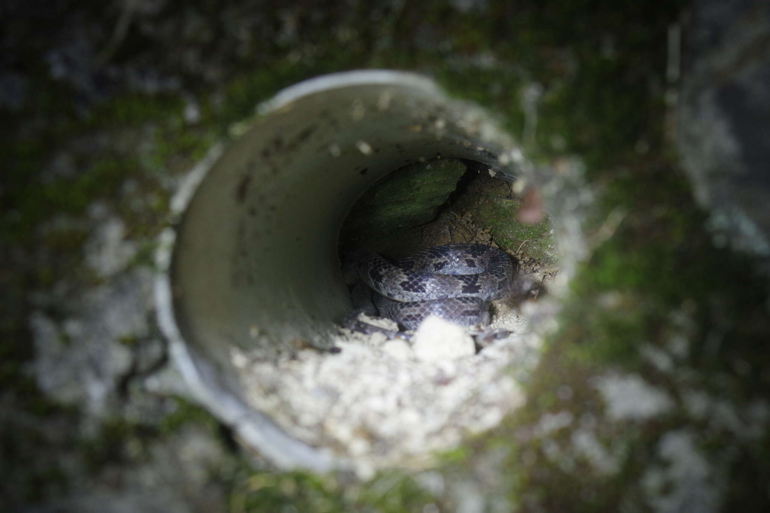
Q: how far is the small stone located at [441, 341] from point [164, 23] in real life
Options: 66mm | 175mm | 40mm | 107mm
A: 107mm
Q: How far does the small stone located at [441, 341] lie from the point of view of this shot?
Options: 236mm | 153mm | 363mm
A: 153mm
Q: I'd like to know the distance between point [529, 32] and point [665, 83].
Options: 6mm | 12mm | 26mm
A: 26mm
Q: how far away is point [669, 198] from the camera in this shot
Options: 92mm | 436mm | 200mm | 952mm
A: 92mm
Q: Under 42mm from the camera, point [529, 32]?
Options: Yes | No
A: No
